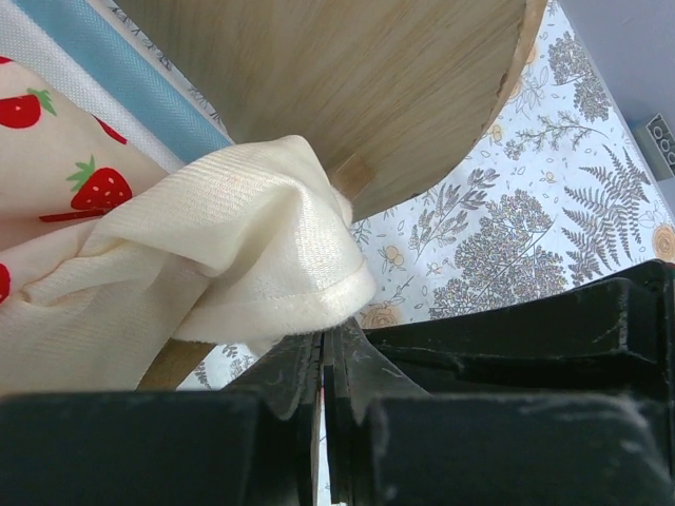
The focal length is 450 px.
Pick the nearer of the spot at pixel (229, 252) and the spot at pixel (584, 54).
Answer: The spot at pixel (229, 252).
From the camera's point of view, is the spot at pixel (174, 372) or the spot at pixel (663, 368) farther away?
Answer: The spot at pixel (174, 372).
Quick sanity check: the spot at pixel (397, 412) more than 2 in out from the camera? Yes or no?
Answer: No.
